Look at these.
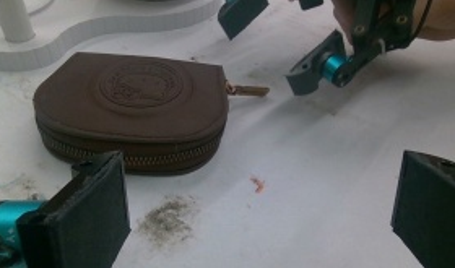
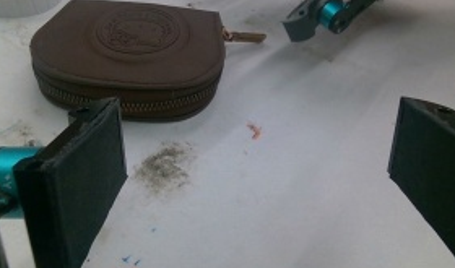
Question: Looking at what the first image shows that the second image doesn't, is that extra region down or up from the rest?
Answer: up

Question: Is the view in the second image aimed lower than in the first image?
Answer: yes

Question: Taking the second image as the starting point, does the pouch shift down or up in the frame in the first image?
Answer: down

